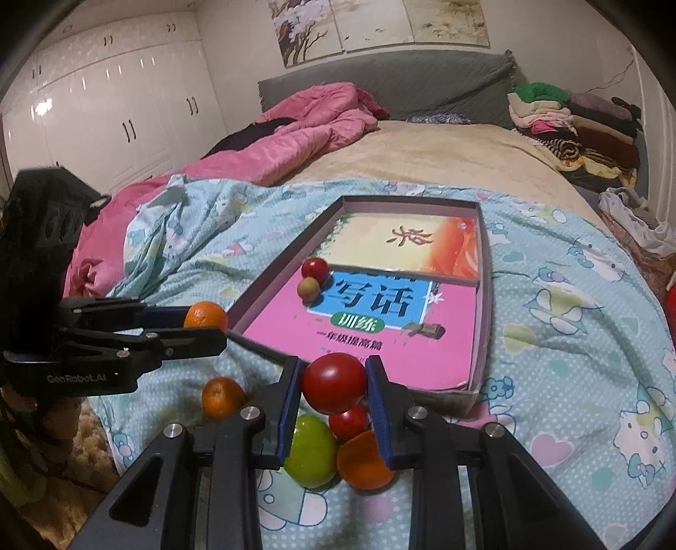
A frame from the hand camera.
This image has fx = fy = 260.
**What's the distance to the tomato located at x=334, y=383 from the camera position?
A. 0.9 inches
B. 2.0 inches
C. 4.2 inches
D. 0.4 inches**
C

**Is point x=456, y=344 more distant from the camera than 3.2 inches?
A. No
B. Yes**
B

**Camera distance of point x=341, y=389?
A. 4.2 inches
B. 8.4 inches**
A

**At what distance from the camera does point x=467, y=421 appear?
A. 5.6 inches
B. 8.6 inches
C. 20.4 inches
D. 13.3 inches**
A

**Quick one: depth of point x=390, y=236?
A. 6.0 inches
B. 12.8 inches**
B

